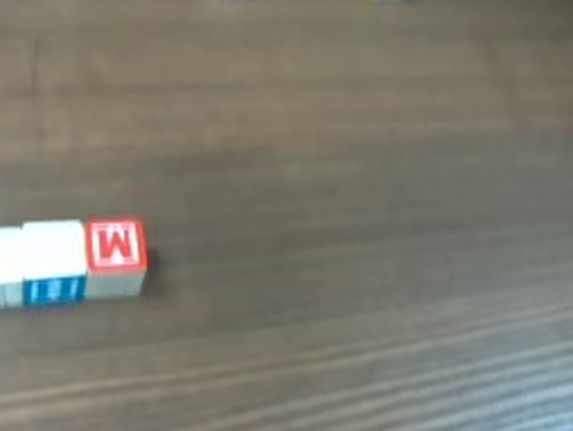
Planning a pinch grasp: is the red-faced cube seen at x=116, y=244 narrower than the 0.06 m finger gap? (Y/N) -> Y
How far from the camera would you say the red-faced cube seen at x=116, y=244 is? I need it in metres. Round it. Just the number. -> 0.38
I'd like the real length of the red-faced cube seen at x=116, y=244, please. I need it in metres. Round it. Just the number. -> 0.04
